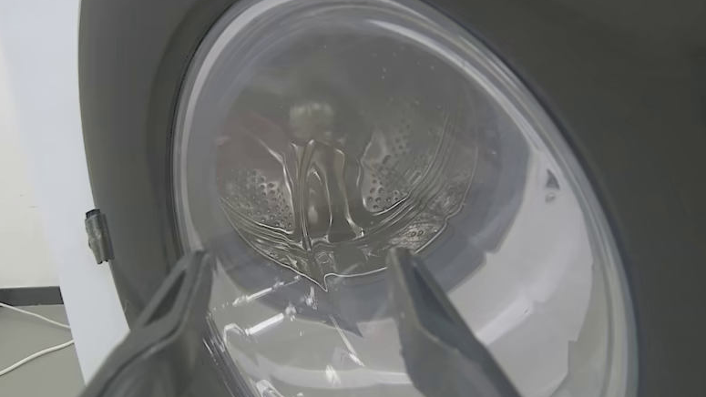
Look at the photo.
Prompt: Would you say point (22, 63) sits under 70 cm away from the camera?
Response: yep

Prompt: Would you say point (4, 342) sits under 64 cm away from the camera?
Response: nope

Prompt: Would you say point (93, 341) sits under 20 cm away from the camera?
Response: nope

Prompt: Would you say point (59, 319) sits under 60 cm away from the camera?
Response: nope

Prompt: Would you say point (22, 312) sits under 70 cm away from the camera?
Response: nope

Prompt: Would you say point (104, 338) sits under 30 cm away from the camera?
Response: nope

